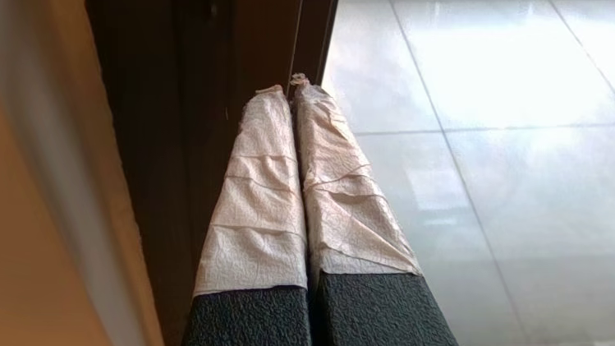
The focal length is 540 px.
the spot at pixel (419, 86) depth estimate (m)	1.74
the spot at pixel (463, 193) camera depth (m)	1.52
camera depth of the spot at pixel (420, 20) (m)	1.91
